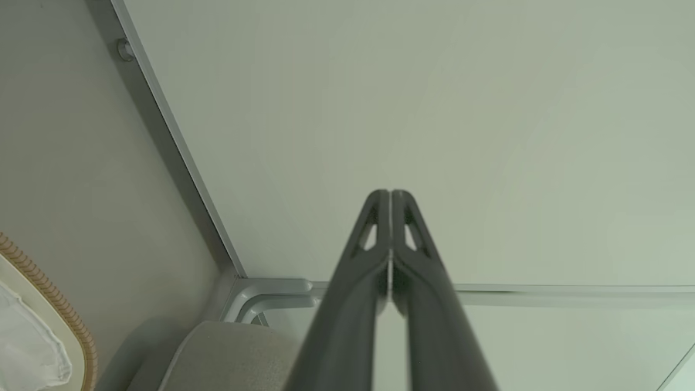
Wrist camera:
1. I'd like to know which is nearer the camera: the surface at [521, 51] or the surface at [505, 205].
the surface at [521, 51]
2. How far away from the viewer does the surface at [425, 39] sit?
approximately 51.3 cm
3. The surface at [113, 18] is how far from the camera?
approximately 62.4 cm
4. Which is at less depth: the surface at [210, 330] or the surface at [93, 366]?
the surface at [93, 366]
5. Using depth, how far is the surface at [113, 243] from the surface at [113, 18]?
approximately 36.7 cm
6. How far back from the lens is the surface at [113, 243]?
approximately 63.9 cm
